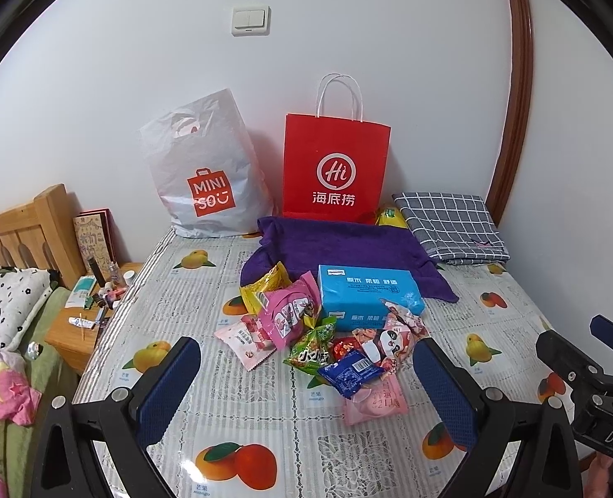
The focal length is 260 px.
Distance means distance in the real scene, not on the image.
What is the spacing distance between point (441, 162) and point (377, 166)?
0.270 meters

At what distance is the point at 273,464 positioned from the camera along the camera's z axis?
0.609ft

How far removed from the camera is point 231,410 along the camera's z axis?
0.234 metres

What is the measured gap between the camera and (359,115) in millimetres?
570

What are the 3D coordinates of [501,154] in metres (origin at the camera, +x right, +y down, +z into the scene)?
(0.633, -0.322, 0.613)

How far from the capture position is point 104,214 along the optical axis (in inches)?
24.29

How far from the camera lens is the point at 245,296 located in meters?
0.388

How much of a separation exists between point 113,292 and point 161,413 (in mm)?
734

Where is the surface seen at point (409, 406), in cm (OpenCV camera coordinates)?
(12.5, 18.8, 24.8)

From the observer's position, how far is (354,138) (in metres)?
0.501

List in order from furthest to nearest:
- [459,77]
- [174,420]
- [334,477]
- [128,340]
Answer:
[459,77] → [128,340] → [174,420] → [334,477]

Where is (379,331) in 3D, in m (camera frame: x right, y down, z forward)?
(0.090, 0.101, 0.295)

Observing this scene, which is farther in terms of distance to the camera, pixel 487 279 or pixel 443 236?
pixel 443 236

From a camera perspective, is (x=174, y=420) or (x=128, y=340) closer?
(x=174, y=420)

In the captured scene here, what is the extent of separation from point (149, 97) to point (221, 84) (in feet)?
0.649

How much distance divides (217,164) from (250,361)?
369 millimetres

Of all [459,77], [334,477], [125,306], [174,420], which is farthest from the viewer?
[459,77]

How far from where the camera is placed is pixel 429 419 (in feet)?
0.759

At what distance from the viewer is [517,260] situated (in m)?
0.609

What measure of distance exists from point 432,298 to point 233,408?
1.257ft

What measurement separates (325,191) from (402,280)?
0.910 ft

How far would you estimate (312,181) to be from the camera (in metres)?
0.548

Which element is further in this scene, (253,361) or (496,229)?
(496,229)
